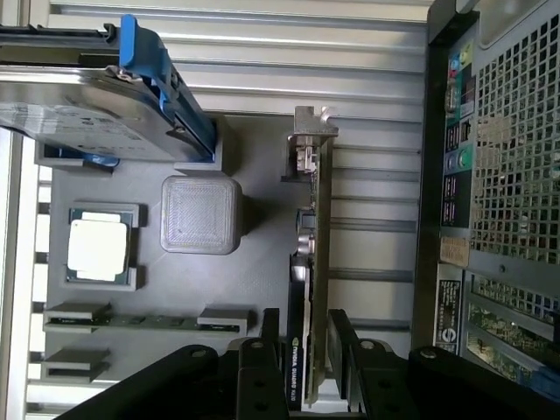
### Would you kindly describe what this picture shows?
A black gripper is closed around an upright graphics card above a grey fixture that also holds a hard drive in a blue bracket, a square processor chip and a memory stick, with an open computer case on the right.

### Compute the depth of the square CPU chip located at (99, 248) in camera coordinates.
250 millimetres or so.

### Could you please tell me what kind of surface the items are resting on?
They sit on a grey fixture laid over a ridged, silvery metal surface.

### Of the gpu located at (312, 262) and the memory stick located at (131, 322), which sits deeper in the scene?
The memory stick is further away.

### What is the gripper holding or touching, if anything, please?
It appears to be gripping an upright graphics card.

